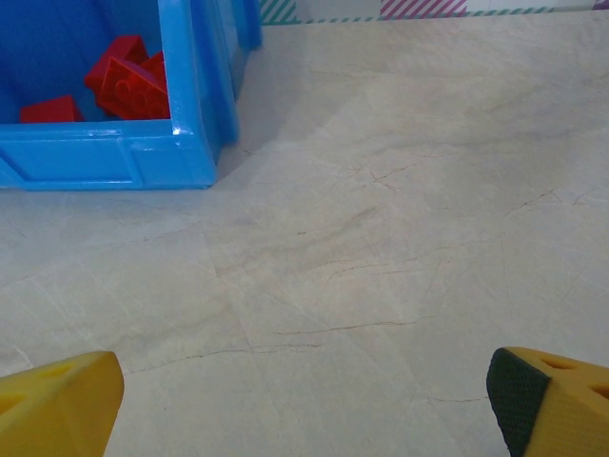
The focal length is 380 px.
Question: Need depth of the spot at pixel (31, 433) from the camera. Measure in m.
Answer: 0.06 meters

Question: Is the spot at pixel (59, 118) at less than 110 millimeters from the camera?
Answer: No

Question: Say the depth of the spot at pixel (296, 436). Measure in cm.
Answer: 14 centimeters

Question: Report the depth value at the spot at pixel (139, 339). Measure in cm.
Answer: 17 centimeters

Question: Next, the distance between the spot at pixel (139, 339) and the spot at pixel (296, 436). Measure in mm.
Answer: 84 millimeters

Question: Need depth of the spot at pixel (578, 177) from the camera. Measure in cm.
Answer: 22 centimeters

